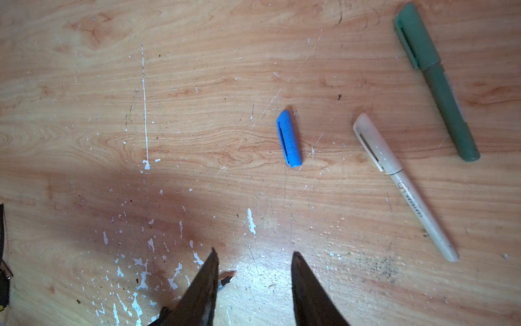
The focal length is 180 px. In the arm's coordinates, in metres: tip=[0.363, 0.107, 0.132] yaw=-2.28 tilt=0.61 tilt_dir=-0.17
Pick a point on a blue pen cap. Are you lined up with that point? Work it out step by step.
Blue pen cap: pixel (285, 124)
Going straight down, the gripper lands at: (287, 211)
Error right in the image ≈ 0.000 m
Error up in the image ≈ 0.089 m
Image right, in the arm's axes = (cos(yaw), sin(yaw)) = (cos(-2.28), sin(-2.28)) = (-0.651, -0.759)
Image up, in the arm's axes = (-sin(yaw), cos(yaw)) = (0.759, -0.651)
Move = error right * image right + error up * image up = 0.000 * (-0.651, -0.759) + 0.089 * (0.759, -0.651) = (0.068, -0.058) m
Goal = tip + move = (0.363, 0.107) + (0.068, -0.058) = (0.431, 0.049) m
Distance to move = sqrt(0.068^2 + (-0.058)^2) = 0.089 m
Lined up (within 0.02 m)? 0.089 >= 0.02, so no
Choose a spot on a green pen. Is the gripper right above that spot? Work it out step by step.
Green pen: pixel (413, 34)
Going straight down, the gripper lands at: (287, 211)
Error right in the image ≈ 0.116 m
Error up in the image ≈ 0.156 m
Image right, in the arm's axes = (cos(yaw), sin(yaw)) = (cos(-2.28), sin(-2.28)) = (-0.651, -0.759)
Image up, in the arm's axes = (-sin(yaw), cos(yaw)) = (0.759, -0.651)
Move = error right * image right + error up * image up = 0.116 * (-0.651, -0.759) + 0.156 * (0.759, -0.651) = (0.043, -0.190) m
Goal = tip + move = (0.363, 0.107) + (0.043, -0.190) = (0.406, -0.083) m
Distance to move = sqrt(0.043^2 + (-0.190)^2) = 0.195 m
Lined up (within 0.02 m)? 0.195 >= 0.02, so no
